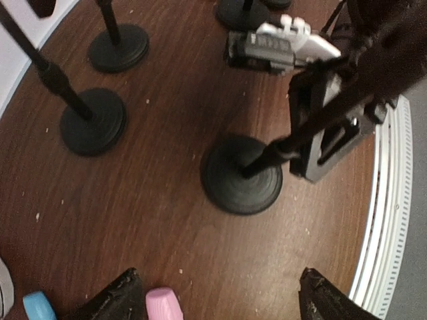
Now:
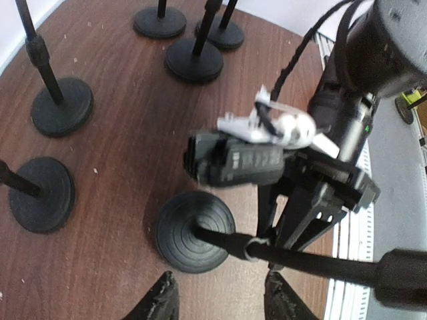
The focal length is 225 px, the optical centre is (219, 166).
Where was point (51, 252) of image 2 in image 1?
[94, 174]
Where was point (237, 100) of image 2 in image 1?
hidden
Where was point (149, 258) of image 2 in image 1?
[191, 184]
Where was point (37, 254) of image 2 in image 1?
[81, 176]
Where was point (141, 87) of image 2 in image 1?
[194, 34]
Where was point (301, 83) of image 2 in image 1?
hidden
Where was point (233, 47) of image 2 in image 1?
[282, 6]
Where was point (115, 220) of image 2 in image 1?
[162, 145]
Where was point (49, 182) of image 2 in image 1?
[102, 108]
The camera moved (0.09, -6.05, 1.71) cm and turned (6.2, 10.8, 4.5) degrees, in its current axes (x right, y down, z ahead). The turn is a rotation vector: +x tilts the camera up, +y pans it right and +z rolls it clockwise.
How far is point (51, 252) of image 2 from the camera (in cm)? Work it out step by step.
Same point in image 1: (94, 174)
Lens distortion: too large to triangulate
Estimated depth ~ 23.2 cm
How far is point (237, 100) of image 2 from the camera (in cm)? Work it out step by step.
Same point in image 1: hidden, so can't triangulate
Estimated depth ~ 39.5 cm
